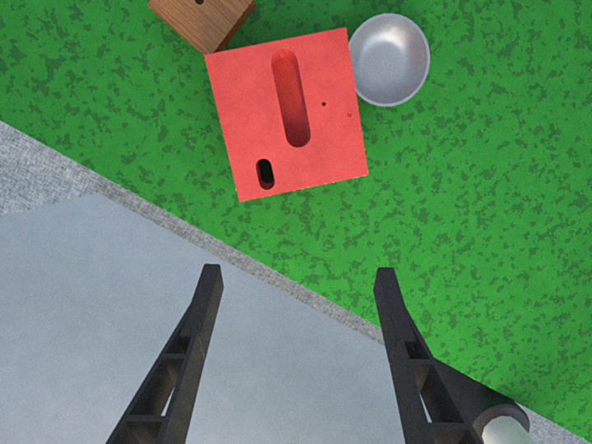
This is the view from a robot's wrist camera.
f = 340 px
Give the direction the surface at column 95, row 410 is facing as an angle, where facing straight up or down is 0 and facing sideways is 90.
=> 90 degrees.
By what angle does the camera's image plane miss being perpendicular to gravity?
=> 13 degrees.
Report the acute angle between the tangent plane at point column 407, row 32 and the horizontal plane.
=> 56 degrees.
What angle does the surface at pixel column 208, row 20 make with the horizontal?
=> 0 degrees.
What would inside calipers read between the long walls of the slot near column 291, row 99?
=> 0.025 meters.
